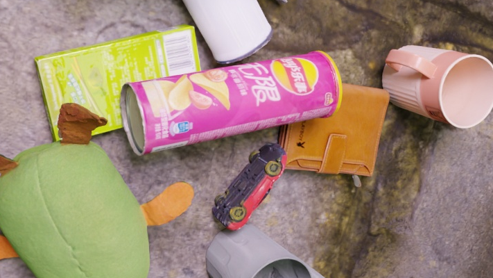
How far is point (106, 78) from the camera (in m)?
0.61
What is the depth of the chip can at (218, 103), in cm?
62.5
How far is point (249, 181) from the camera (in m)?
0.68
